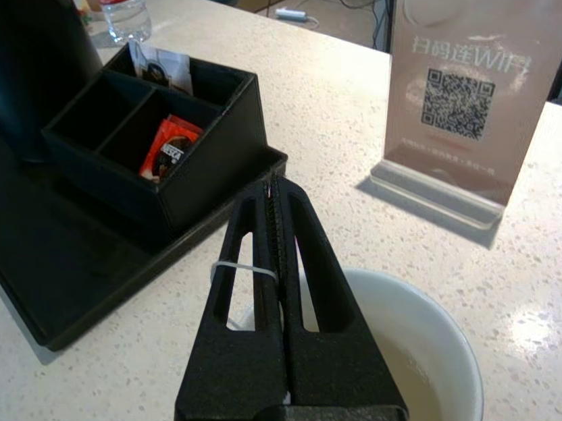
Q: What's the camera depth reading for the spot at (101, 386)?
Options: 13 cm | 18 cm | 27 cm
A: 27 cm
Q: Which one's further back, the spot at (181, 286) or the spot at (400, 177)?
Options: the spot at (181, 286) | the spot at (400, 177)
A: the spot at (400, 177)
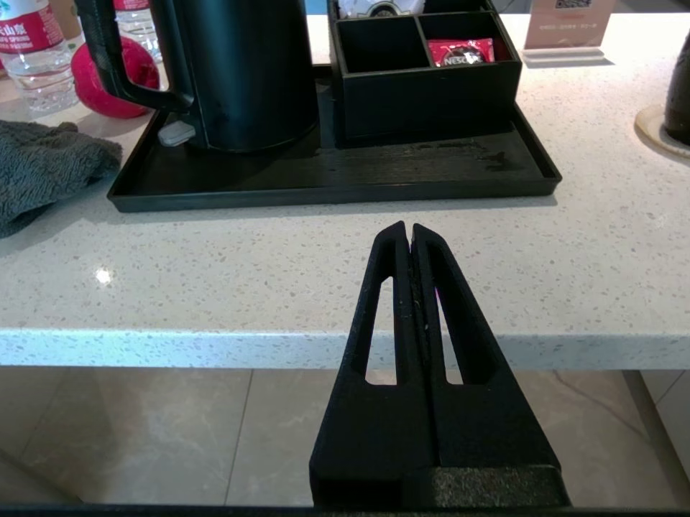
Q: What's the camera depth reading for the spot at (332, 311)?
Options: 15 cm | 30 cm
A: 30 cm
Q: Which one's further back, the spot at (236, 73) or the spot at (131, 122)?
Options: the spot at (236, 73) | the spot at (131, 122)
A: the spot at (131, 122)
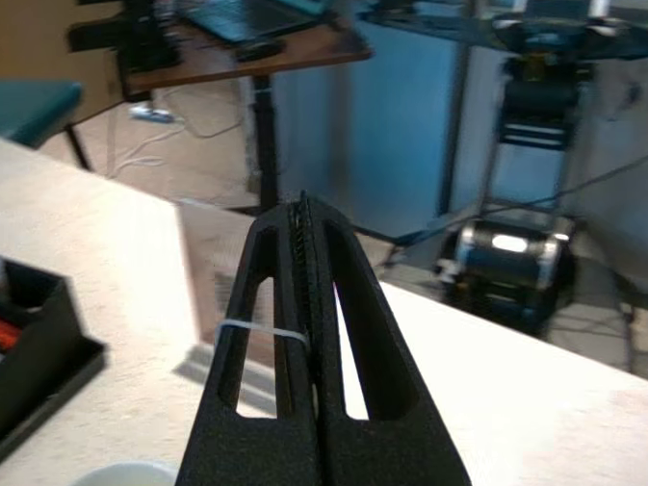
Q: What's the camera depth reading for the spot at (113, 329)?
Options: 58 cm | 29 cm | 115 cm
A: 58 cm
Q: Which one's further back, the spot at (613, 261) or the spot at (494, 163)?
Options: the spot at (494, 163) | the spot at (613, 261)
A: the spot at (613, 261)
